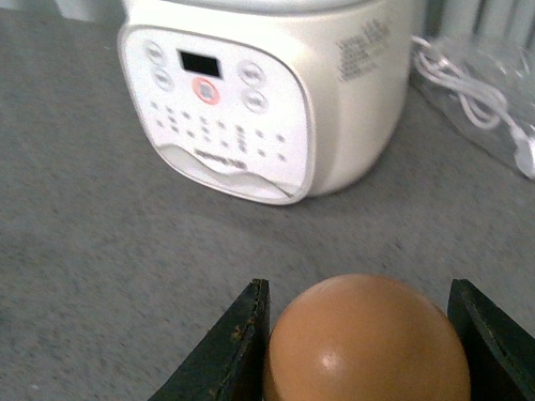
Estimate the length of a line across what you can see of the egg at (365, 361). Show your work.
Physical size ≈ 3.8 cm
Edge pixels: (265, 361), (465, 361)
Size in the image = 465 - 265 = 200 px
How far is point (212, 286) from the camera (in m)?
0.31
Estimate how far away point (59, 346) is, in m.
0.28
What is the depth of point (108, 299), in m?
0.30
